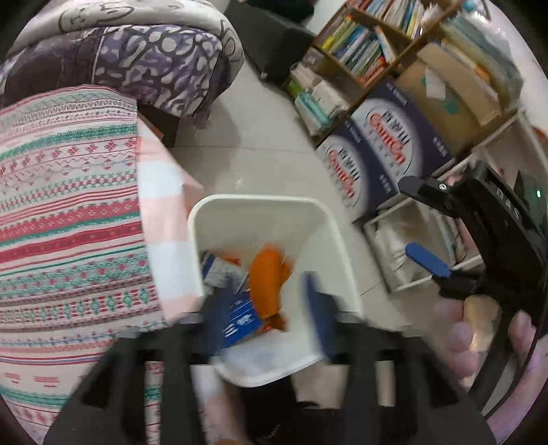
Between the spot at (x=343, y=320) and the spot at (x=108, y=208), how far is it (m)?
0.24 m
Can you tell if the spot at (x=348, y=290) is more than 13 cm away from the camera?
yes
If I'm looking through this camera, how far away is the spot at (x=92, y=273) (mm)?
146 mm
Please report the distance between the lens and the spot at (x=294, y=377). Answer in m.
0.44 m
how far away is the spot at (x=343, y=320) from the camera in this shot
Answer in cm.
8 cm
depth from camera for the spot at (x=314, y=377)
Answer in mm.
459 mm
